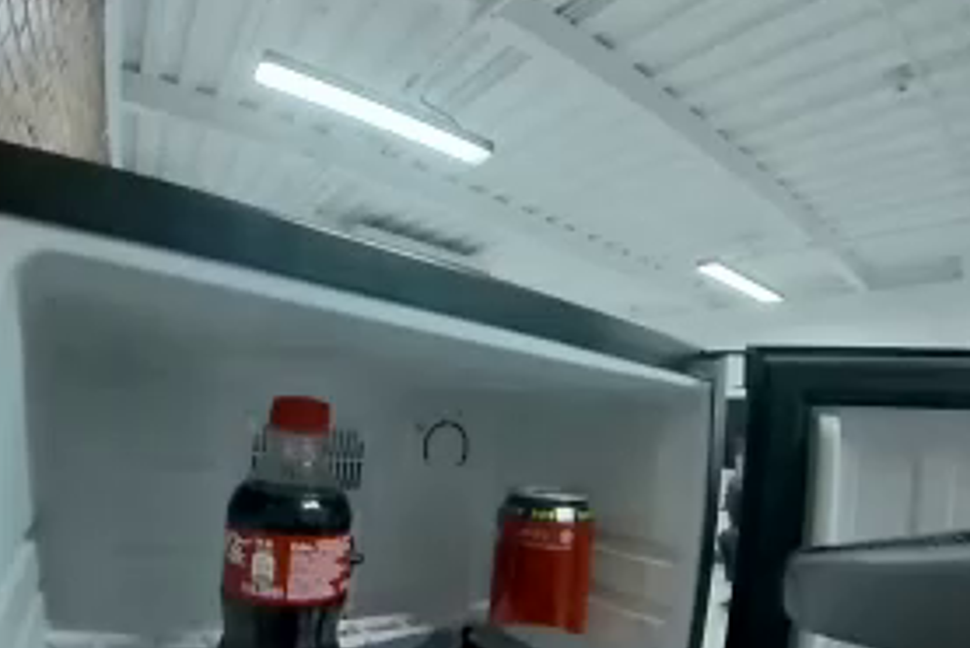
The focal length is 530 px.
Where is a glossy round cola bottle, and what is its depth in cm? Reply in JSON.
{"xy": [292, 534], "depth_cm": 22.1}
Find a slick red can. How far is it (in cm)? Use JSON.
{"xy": [544, 562], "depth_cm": 31.5}
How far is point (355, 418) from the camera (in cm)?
40.3
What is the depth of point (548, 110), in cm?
248.8
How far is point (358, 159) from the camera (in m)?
3.115
